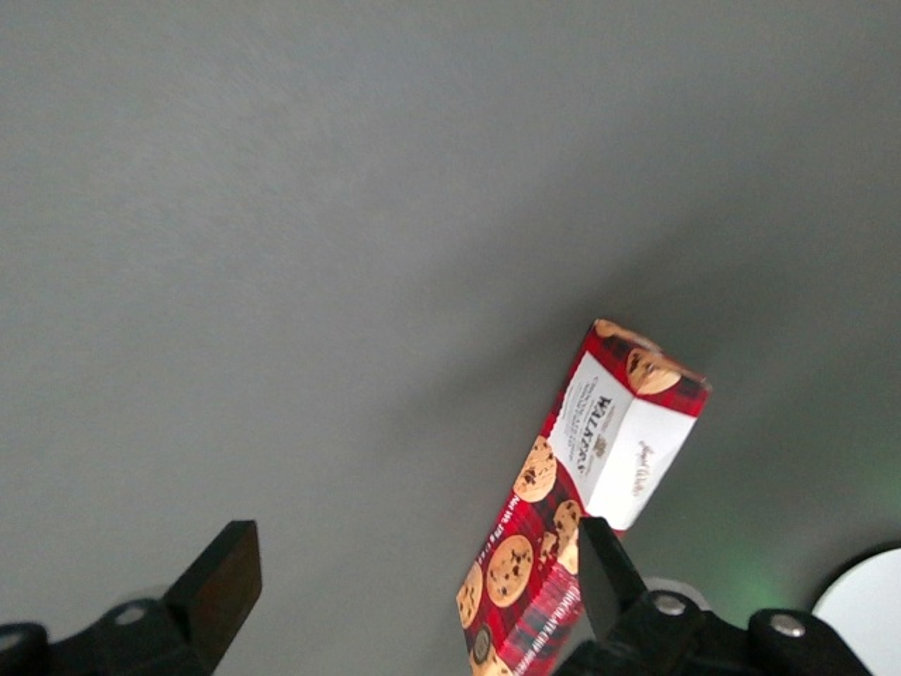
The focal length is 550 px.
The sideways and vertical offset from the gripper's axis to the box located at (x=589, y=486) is 3.5 in to the right and 2.0 in down.
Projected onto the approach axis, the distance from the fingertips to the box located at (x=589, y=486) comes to 5.4 in.
